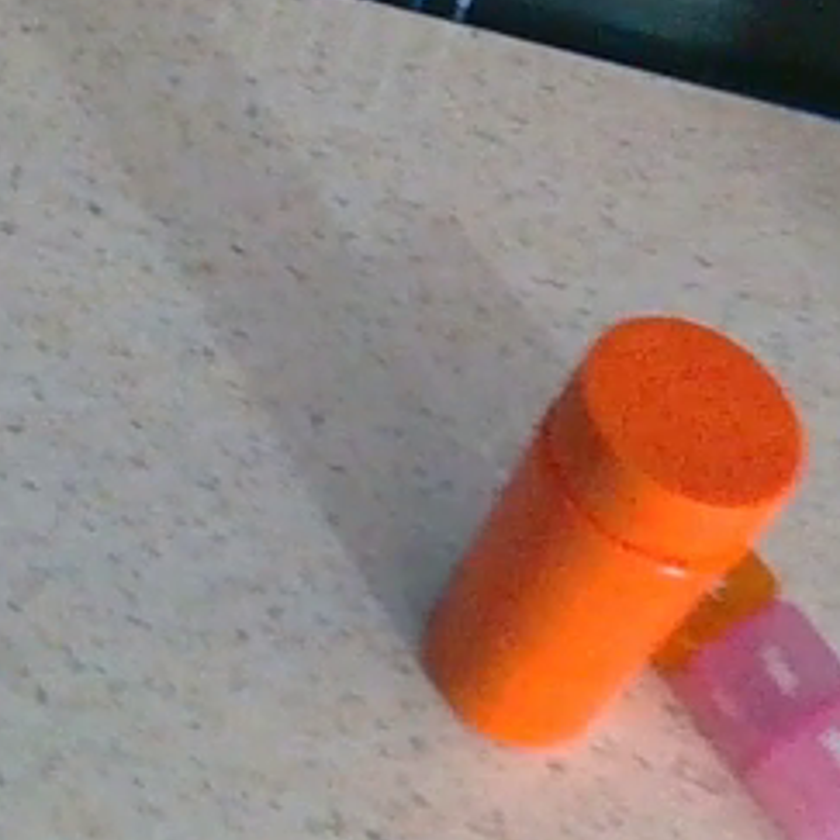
Prompt: If this photo were printed on thin paper, held up to a light and viewed from the back, on which side would the containers seen at column 807, row 731 be: left or right?
A. right
B. left
Response: B.

Prompt: Should the camera swing right or left to bring the containers seen at column 807, row 731 toward the centre of the view?
A. left
B. right
Response: B.

